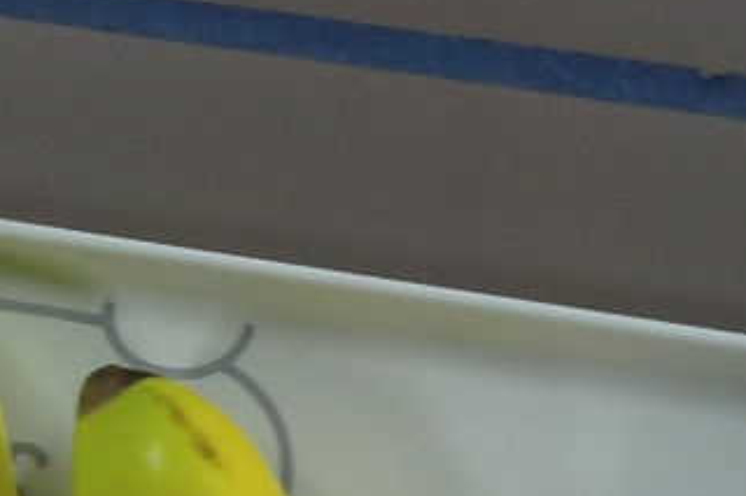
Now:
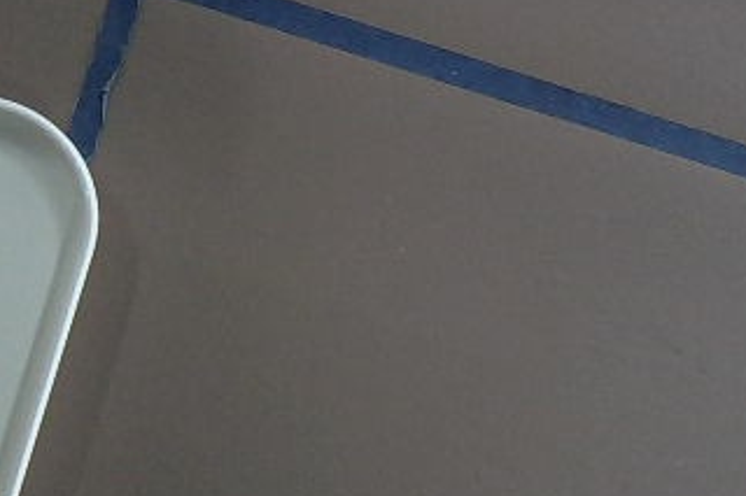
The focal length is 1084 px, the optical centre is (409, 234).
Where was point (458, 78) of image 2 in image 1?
out of view
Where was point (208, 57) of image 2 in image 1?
out of view
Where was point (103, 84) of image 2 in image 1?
out of view
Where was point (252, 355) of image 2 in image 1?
out of view
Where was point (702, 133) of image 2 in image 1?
out of view
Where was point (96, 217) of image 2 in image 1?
out of view
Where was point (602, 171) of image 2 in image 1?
out of view
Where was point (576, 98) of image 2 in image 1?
out of view
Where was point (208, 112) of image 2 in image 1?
out of view
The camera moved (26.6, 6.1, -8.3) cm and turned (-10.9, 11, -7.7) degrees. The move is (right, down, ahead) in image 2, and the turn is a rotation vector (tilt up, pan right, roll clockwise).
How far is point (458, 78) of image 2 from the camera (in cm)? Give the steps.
In image 1: out of view, so can't triangulate
Depth by eye ≈ 33.4 cm
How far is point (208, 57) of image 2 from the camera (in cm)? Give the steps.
In image 1: out of view, so can't triangulate
Depth by eye ≈ 32.5 cm
